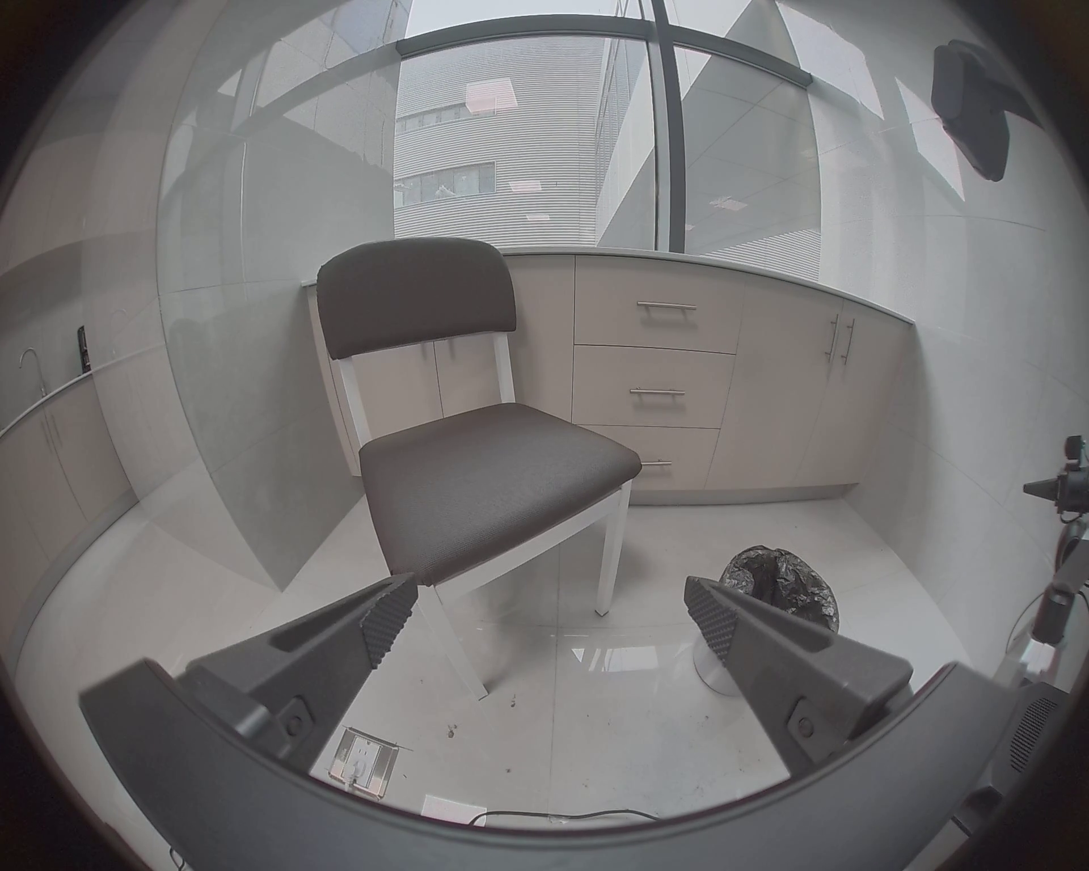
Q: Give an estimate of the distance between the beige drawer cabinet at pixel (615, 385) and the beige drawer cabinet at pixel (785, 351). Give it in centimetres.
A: About 52.0 cm.
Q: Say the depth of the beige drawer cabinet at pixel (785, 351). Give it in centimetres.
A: About 67.5 cm.
